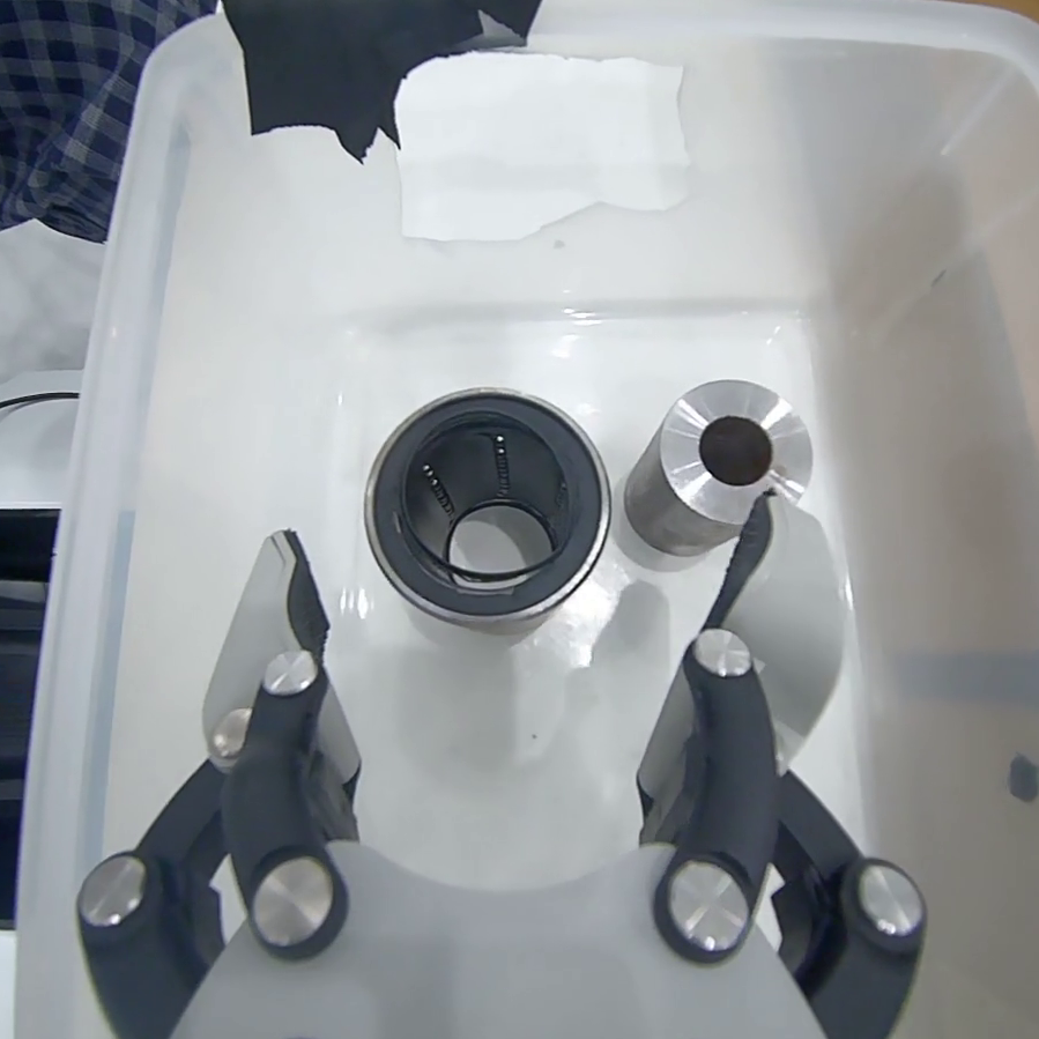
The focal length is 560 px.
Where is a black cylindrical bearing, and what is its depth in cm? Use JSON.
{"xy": [495, 454], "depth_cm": 13.5}
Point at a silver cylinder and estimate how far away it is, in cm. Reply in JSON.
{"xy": [732, 442], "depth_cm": 13.8}
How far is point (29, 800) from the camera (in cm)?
8.1
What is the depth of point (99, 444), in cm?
9.5
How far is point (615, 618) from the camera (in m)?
0.178
